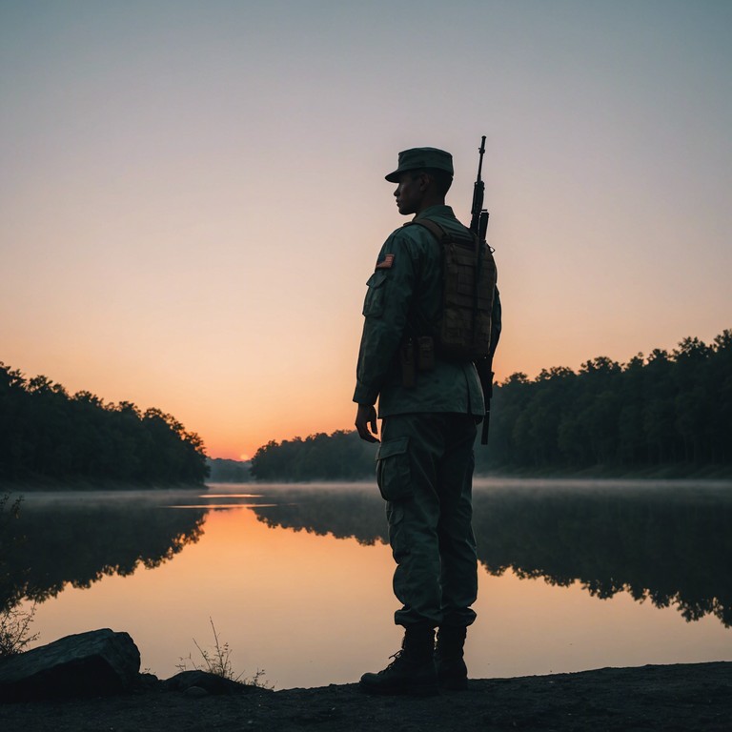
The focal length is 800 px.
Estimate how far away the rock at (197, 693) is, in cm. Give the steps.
Edges: (184, 691), (207, 694)
True size ≈ 13.8 cm
Size in the image = sqrt((207 - 184)^2 + (694 - 691)^2) = 23 px
Depth = focal length * true size / size in the image = 800 * 13.8 / 23 = 480.0 cm
